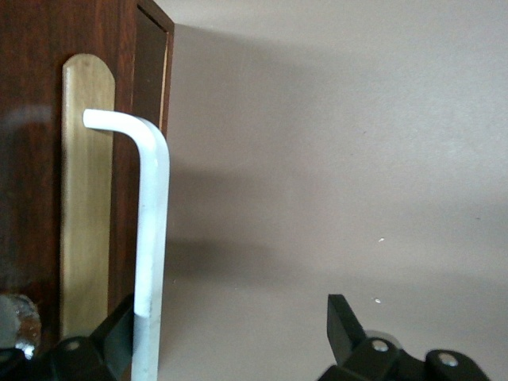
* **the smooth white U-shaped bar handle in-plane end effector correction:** 3.2 centimeters to the left / 8.8 centimeters up.
